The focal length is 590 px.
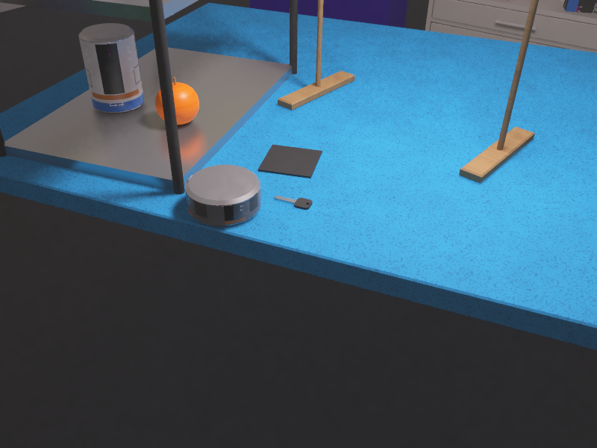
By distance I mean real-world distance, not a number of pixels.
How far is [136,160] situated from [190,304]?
83.0 centimetres

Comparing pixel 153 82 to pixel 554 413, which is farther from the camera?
pixel 554 413

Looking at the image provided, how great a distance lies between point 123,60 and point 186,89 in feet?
0.330

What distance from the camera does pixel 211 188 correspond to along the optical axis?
25.84 inches

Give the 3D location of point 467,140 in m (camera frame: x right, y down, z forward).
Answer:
(0.238, -0.118, 0.833)

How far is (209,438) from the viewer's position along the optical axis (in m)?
1.203

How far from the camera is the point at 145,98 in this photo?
90.1cm

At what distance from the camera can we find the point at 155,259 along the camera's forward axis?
166.7 centimetres

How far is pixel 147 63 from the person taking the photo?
101.9cm

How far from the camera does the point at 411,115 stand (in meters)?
0.897

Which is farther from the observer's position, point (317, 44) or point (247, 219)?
point (317, 44)

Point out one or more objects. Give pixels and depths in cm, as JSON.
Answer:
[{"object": "key", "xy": [298, 202], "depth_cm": 69.3}, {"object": "tile", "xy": [290, 161], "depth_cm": 77.2}, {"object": "can", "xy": [112, 67], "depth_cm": 81.1}]

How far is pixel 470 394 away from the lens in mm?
1300

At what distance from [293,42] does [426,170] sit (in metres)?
0.371

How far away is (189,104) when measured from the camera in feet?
2.620

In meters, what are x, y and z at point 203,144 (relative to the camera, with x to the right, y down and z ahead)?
(-0.126, -0.105, 0.783)

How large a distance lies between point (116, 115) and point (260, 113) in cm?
21.0

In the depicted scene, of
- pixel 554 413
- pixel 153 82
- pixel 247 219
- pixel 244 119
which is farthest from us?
pixel 554 413
